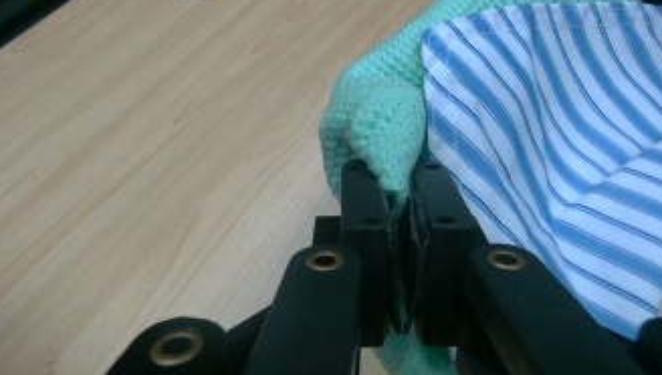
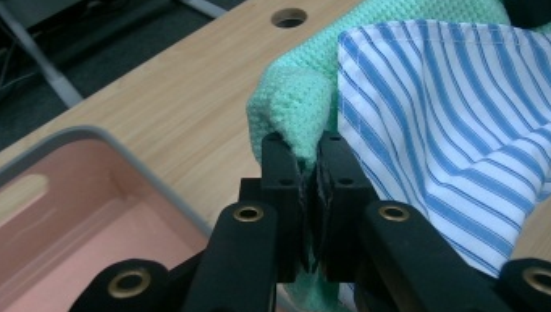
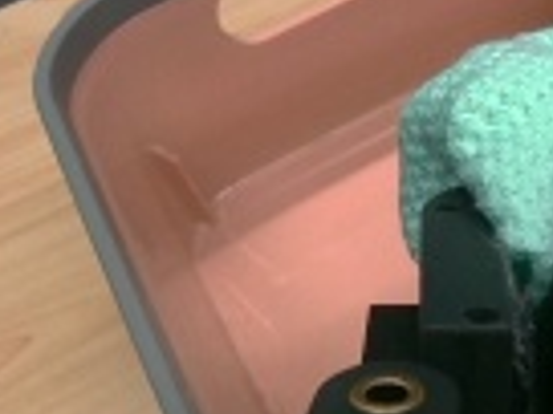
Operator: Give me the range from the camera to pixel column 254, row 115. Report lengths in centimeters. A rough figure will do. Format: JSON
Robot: {"estimate_cm": 31}
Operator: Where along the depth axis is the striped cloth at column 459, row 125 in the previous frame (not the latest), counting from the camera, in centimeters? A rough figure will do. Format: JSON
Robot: {"estimate_cm": 13}
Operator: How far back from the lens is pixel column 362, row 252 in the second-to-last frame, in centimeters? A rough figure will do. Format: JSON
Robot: {"estimate_cm": 8}
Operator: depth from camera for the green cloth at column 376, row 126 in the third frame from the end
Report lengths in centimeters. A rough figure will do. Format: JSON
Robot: {"estimate_cm": 10}
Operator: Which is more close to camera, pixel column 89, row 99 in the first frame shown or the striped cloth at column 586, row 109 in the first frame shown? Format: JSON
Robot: {"estimate": "striped cloth at column 586, row 109 in the first frame shown"}
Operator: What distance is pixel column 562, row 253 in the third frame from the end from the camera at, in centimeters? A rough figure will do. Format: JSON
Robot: {"estimate_cm": 11}
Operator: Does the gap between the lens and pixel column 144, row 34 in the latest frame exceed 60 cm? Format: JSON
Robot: {"estimate": false}
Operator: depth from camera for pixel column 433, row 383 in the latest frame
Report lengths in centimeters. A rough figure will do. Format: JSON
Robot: {"estimate_cm": 7}
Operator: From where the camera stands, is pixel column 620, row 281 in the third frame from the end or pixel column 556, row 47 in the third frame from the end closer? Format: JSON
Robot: {"estimate": "pixel column 620, row 281 in the third frame from the end"}
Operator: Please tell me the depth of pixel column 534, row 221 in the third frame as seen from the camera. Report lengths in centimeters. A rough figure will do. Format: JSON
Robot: {"estimate_cm": 10}
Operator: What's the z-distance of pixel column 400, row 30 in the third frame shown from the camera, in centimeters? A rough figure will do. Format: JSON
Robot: {"estimate_cm": 31}
